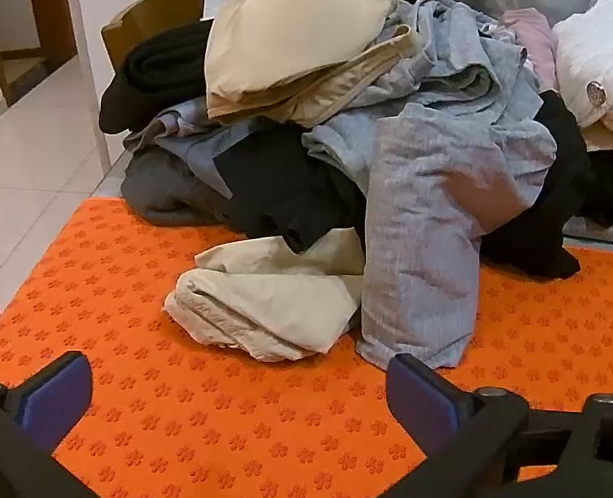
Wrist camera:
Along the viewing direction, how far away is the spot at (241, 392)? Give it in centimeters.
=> Close to 36.8 cm.
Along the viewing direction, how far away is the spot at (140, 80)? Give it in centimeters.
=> Close to 44.3 cm.
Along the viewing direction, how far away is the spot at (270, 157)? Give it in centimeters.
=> Close to 45.2 cm.
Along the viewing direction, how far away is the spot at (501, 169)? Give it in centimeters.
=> Close to 37.2 cm.
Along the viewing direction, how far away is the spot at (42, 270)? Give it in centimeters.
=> Close to 46.1 cm.
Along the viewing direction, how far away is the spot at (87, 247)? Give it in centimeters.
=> Close to 49.1 cm.
